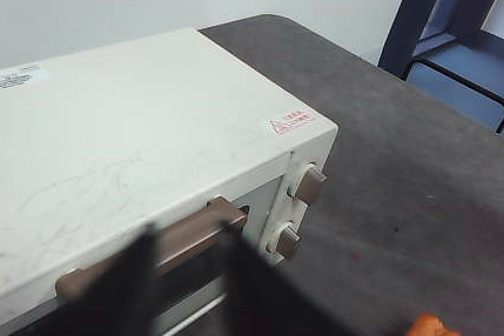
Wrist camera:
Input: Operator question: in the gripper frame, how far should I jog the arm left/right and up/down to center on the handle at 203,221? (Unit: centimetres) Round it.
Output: Shift 1 cm right and 13 cm down.
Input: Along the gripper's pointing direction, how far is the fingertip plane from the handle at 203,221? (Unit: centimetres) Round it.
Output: Roughly 21 cm ahead of the tips.
